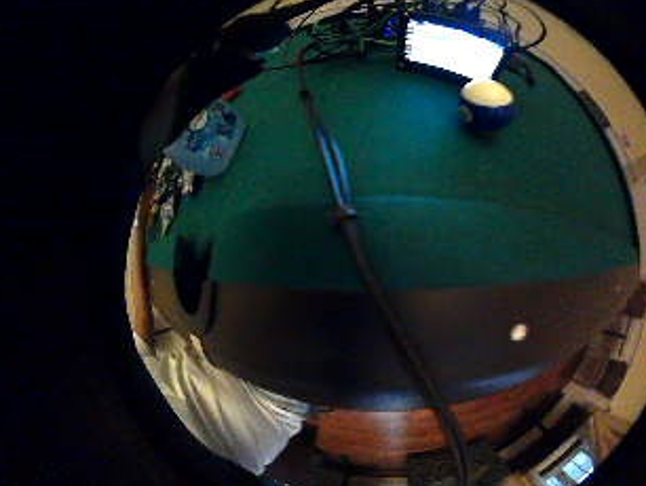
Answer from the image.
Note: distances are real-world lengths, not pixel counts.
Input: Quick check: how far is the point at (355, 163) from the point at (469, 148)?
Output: 4.5in
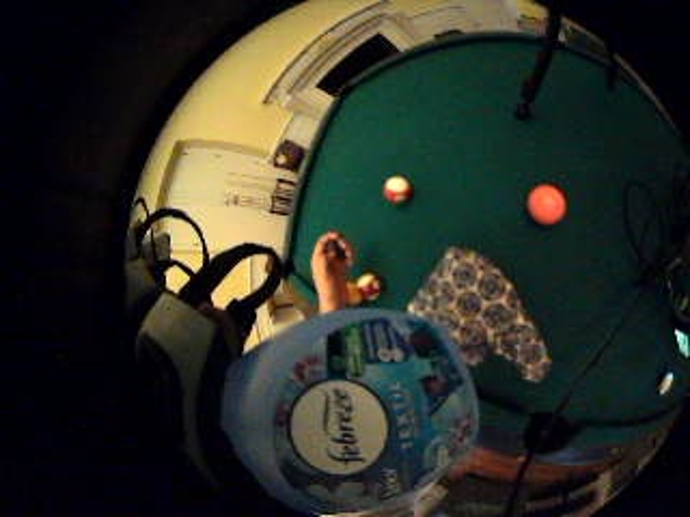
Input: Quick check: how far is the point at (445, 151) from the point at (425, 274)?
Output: 10.6in
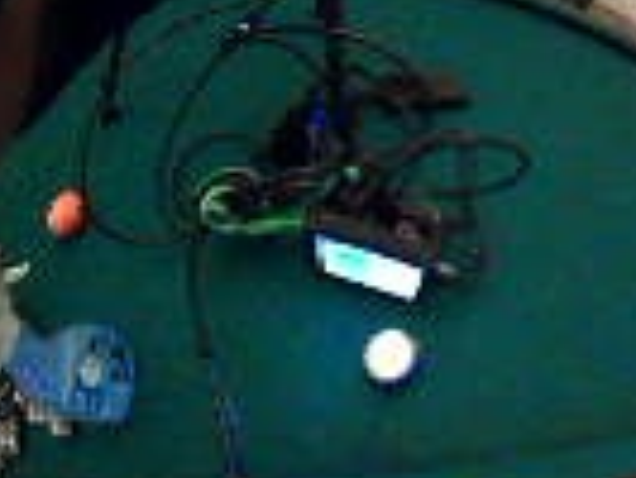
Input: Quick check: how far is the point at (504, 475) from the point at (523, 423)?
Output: 3.4in
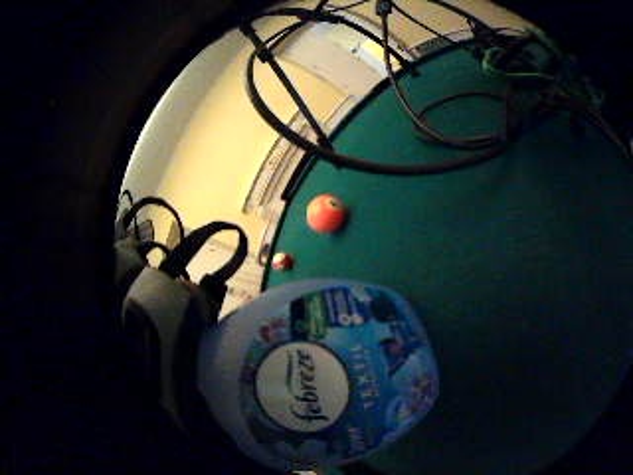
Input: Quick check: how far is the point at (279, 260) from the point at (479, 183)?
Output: 18.1in
